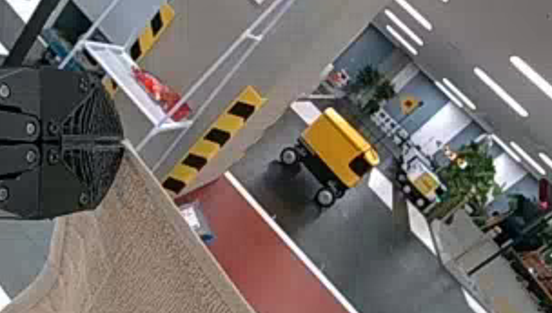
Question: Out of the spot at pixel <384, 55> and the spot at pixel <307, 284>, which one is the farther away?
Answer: the spot at pixel <384, 55>

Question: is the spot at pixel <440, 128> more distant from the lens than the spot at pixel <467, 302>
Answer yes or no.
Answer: Yes.

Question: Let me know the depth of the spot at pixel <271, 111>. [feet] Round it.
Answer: About 8 ft from the camera.

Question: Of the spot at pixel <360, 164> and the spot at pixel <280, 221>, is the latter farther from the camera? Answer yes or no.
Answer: No.

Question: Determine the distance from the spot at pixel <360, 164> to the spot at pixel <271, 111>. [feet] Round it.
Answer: Around 6 ft, point to point.

